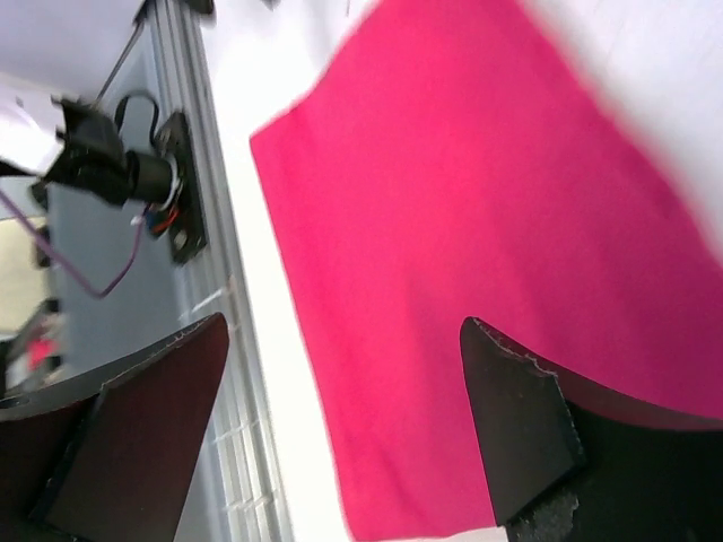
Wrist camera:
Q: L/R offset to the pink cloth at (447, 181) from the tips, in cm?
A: 6.0 cm right, more or less.
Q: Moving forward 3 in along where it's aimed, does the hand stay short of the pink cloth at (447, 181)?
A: yes
